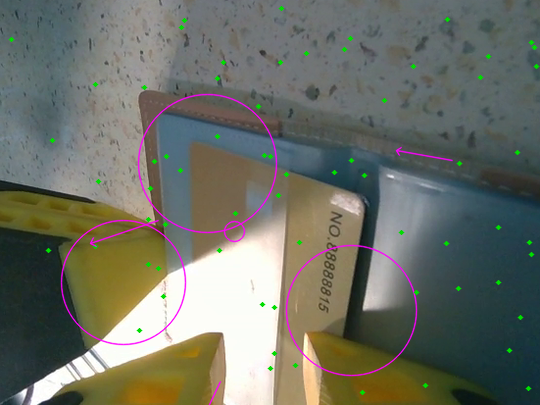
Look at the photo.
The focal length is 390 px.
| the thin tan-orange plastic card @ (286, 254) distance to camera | 3.7 in |
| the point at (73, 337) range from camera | 4.4 in |
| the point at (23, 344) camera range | 4.2 in |
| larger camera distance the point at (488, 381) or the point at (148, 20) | the point at (148, 20) |
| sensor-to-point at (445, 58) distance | 2.7 in |
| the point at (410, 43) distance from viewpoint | 2.8 in |
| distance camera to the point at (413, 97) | 2.9 in |
